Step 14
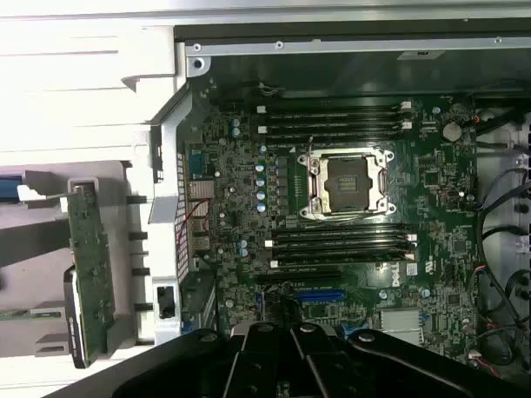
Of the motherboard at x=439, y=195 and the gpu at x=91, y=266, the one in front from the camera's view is the gpu.
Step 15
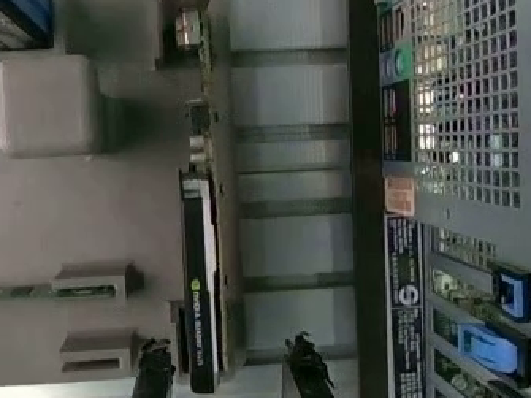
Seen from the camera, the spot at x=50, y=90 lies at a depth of 173 millimeters.
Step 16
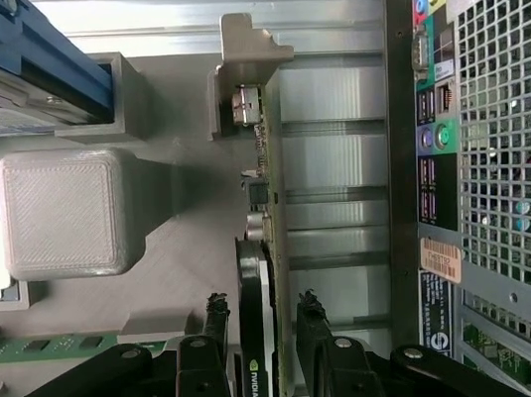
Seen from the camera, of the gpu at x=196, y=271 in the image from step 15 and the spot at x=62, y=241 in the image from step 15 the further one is the spot at x=62, y=241 in the image from step 15.
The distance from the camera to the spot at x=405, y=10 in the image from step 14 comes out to 368 millimeters.
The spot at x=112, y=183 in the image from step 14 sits 360 millimeters from the camera.
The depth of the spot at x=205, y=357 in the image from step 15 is 255 millimeters.
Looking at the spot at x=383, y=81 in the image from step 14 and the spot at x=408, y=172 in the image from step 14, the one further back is the spot at x=408, y=172 in the image from step 14.
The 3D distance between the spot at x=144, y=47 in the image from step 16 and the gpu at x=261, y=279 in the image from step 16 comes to 154 millimeters.
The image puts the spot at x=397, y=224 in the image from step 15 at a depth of 322 millimeters.
